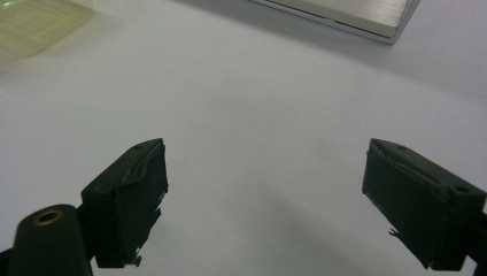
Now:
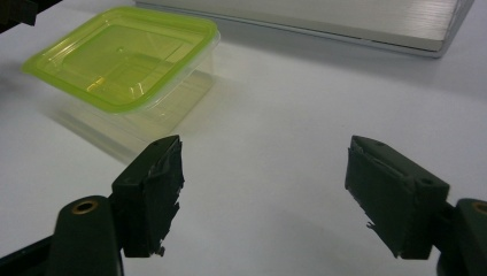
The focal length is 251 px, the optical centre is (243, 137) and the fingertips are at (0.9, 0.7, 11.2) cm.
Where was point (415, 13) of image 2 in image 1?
[374, 0]
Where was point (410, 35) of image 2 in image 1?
[369, 19]
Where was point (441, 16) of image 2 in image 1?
[396, 6]
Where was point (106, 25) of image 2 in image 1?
out of view
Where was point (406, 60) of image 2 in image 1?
[363, 43]
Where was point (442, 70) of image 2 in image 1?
[394, 57]
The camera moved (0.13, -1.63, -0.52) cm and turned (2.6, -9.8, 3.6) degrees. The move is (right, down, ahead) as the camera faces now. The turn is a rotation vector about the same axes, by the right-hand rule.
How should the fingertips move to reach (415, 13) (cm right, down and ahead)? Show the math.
Same point in image 1: (374, 0)
Lens distortion: small
Without the rotation = (374, 0) rotated by (-2.6, 9.8, -3.6) degrees = (420, -9)
Shift in y = -9 - 13 = -22 px
Pixels from centre = -9 - 137 = -146 px
Depth = (focal length * move down - pixels from centre * move ahead) / shift = (251 * (-1.63) - (-146) * (-0.52)) / (-22) = (-409.13 - 75.92) / (-22) = -485.05 / (-22) = 22.0 cm
Right of the camera ~ 15.3 cm
Down from the camera ~ -11.1 cm
Offset = (right, down, depth) - fingertips = (15.3, -11.1, 22.0) - (0.9, 0.7, 11.2) = (14.4, -11.8, 10.8) cm
Is that point where the fingertips would close? no
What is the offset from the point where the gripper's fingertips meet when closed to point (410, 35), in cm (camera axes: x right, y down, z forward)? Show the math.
Same point in image 1: (369, 19)
Lens distortion: small
Without the rotation = (369, 19) rotated by (-2.6, 9.8, -3.6) degrees = (416, 11)
Shift in y = 11 - 35 = -24 px
Pixels from centre = 11 - 137 = -126 px
Depth = (focal length * move down - pixels from centre * move ahead) / shift = (251 * (-1.63) - (-126) * (-0.52)) / (-24) = (-409.13 - 65.52) / (-24) = -474.65 / (-24) = 19.8 cm
Right of the camera ~ 13.4 cm
Down from the camera ~ -8.2 cm
Offset = (right, down, depth) - fingertips = (13.4, -8.2, 19.8) - (0.9, 0.7, 11.2) = (12.5, -8.9, 8.6) cm
Is that point where the fingertips would close? no
